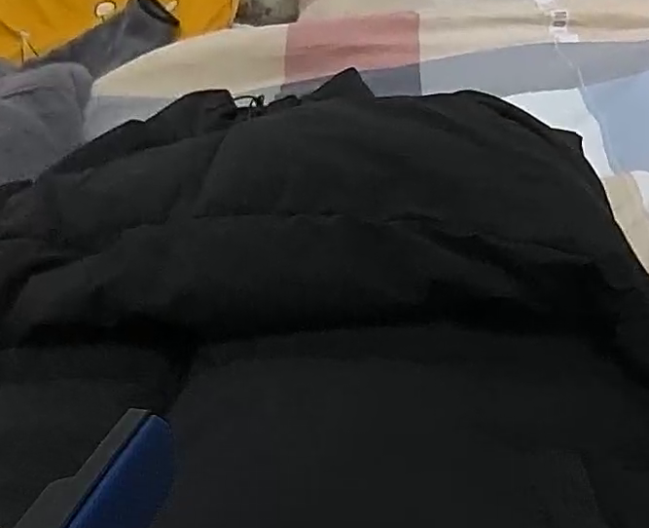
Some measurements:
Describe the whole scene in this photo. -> A dark, quilted garment is spread out and fills most of the view, lying on fabric with a pattern of large pale and coloured blocks. Some grey and yellow cloth items are at the upper left. Part of a gripper pokes in from the lower left corner.
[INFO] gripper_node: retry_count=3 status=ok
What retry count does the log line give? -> 3
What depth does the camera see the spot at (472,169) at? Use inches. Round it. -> 13in.
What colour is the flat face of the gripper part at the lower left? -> It is dark blue with a black edge.
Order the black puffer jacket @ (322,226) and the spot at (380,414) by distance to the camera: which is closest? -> The spot at (380,414).
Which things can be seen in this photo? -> Padded garment, patterned fabric, grey cloth, yellow cloth, gripper part
